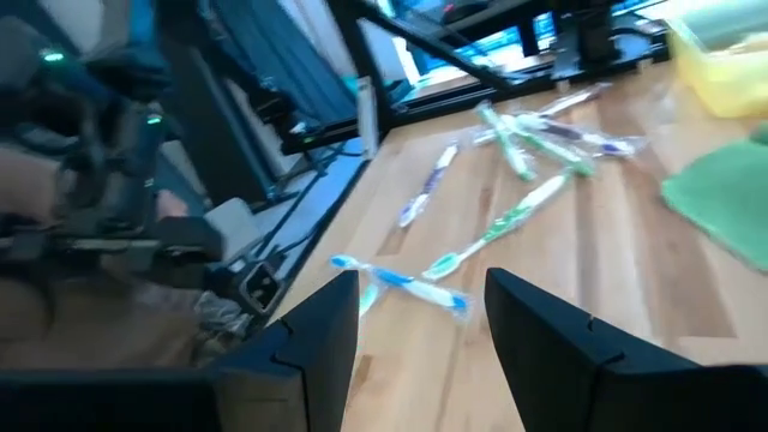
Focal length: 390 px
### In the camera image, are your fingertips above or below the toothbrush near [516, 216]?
Below

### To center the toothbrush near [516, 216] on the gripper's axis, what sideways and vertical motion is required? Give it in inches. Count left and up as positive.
[-4.6, -3.4]

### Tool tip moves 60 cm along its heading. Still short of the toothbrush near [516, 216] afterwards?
No

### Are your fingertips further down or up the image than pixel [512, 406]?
Up

